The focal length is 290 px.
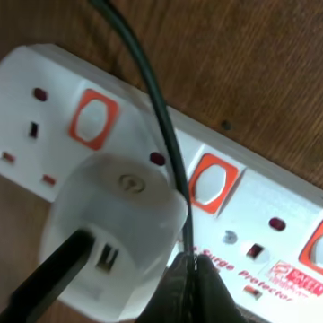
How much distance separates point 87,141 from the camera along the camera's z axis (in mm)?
128

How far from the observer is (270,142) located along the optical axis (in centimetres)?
12.6

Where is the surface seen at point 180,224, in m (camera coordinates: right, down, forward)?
(0.007, 0.023, 0.106)

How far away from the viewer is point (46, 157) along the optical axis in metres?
0.139

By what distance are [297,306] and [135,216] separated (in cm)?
9.2

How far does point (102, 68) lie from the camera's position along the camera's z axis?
0.459 feet

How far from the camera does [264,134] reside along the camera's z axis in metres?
0.126

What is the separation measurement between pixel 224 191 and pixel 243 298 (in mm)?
59

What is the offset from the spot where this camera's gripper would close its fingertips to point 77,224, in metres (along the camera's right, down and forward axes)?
(-0.038, -0.014, 0.005)

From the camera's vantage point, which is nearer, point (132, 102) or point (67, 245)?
point (67, 245)

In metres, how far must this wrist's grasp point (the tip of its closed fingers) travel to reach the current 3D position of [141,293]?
0.028

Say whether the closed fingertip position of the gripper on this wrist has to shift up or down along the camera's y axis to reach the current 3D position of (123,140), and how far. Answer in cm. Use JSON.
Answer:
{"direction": "up", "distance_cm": 4.3}

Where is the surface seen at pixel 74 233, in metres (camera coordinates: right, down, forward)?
(-0.028, 0.023, 0.098)

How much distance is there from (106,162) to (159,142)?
23 mm

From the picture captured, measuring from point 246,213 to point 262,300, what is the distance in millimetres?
48

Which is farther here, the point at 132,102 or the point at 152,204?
the point at 132,102

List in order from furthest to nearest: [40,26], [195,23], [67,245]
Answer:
[40,26]
[195,23]
[67,245]

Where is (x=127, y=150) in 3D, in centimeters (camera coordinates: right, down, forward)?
(-1.4, -0.5, 12.3)

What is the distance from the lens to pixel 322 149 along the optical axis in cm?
11.9

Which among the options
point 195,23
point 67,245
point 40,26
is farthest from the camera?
point 40,26

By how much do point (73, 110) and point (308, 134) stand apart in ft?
0.327

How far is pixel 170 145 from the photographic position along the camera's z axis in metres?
0.110

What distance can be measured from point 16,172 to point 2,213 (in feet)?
0.283

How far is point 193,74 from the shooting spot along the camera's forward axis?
127 mm

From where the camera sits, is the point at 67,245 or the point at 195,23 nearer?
the point at 67,245

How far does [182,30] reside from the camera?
121mm

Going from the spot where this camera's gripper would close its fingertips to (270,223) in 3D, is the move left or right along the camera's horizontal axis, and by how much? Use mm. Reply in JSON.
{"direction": "right", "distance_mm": 34}
